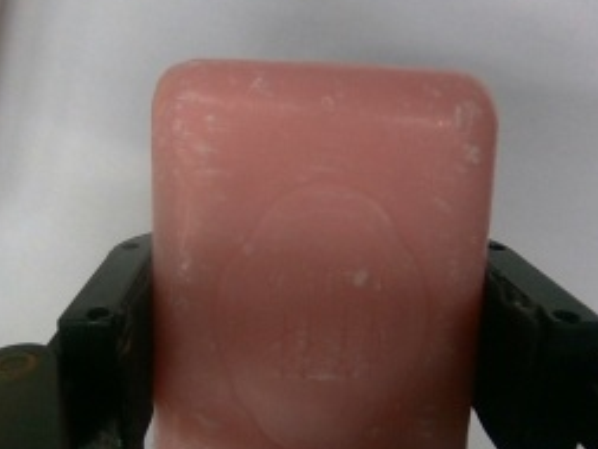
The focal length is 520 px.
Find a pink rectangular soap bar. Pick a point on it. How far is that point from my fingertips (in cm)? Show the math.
Where the fingertips would meet: pixel (295, 277), depth ≈ 11.2 cm
Pink rectangular soap bar: pixel (322, 159), depth ≈ 6.5 cm
Ahead = object depth - fingertip depth = 6.5 - 11.2 = -4.7 cm
Right of the fingertips ≈ 0.0 cm
Down from the fingertips ≈ -1.8 cm
Total distance = √(ahead² + right² + down²) = √((-4.7)² + 0.0² + (-1.8)²) = 5.0 cm
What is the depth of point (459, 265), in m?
0.068
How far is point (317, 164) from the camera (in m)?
0.066
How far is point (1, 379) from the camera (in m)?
0.062
